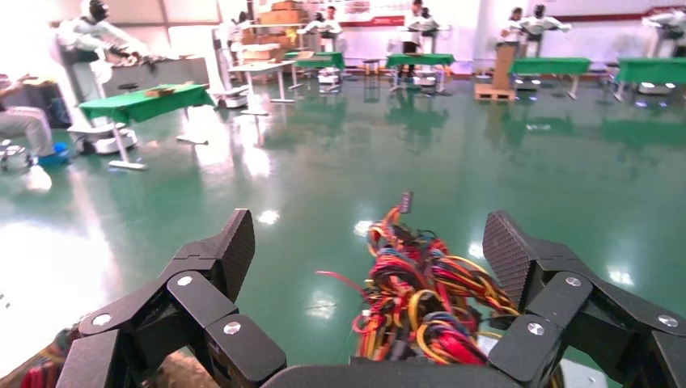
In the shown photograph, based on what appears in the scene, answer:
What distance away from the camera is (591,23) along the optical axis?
471.1cm
